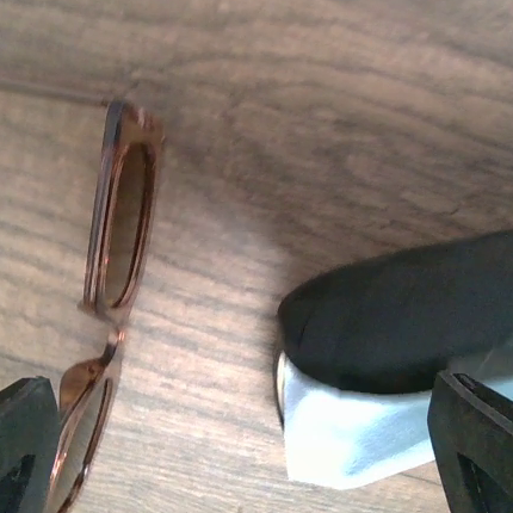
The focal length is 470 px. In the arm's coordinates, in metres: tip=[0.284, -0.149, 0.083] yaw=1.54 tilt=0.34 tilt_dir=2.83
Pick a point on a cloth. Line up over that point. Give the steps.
Cloth: at (348, 439)
Where the gripper would land: (223, 307)
Error right in the picture ≈ 0.038 m
Error up in the picture ≈ -0.038 m
Picture right, in the arm's axes = (cos(yaw), sin(yaw)) = (cos(1.54), sin(1.54)) = (0.031, 1.000)
Picture up, in the arm's axes = (-sin(yaw), cos(yaw)) = (-1.000, 0.031)
Move = error right × picture right + error up × picture up = 0.038 × (0.031, 1.000) + (-0.038) × (-1.000, 0.031) = (0.039, 0.037) m
Target = tip + move = (0.284, -0.149) + (0.039, 0.037) = (0.323, -0.112) m
Length of the move = √(0.039² + 0.037²) = 0.054 m
Lined up already (within 0.02 m)? 0.054 ≥ 0.02, so no
